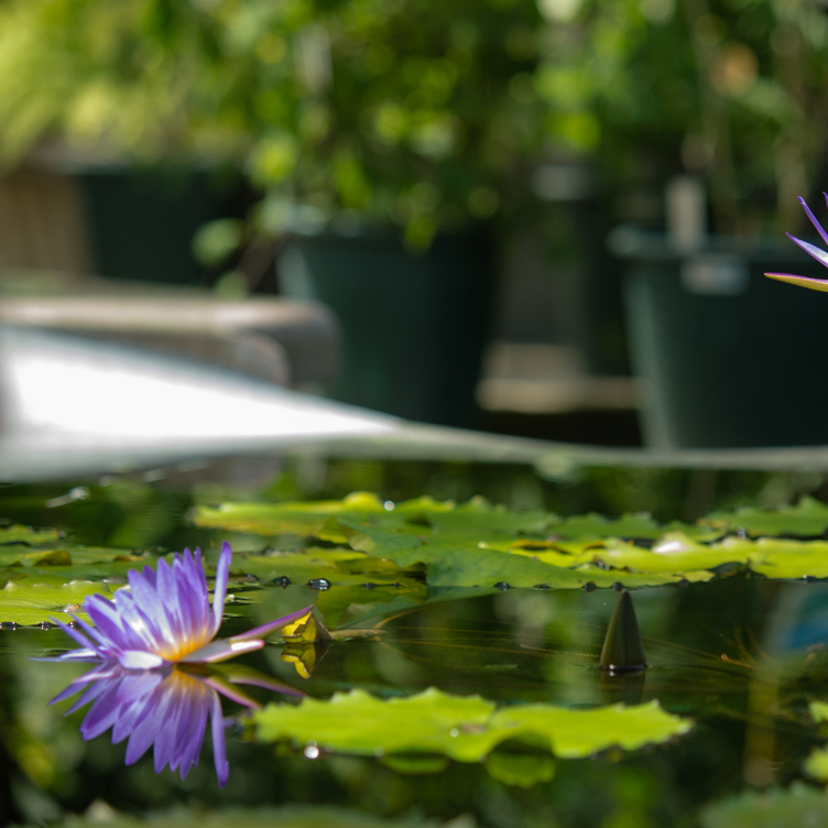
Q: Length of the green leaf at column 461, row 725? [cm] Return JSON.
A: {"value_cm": 19.9}
